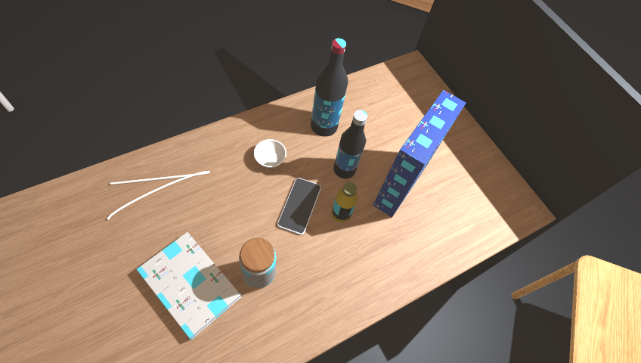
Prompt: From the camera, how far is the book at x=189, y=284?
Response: Roughly 930 millimeters from the viewpoint.

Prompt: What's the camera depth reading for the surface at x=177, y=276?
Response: The surface at x=177, y=276 sits about 936 millimeters away.

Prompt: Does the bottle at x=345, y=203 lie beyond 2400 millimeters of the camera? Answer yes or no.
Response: no

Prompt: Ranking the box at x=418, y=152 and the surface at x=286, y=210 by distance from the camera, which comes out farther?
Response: The surface at x=286, y=210 is the more distant one.

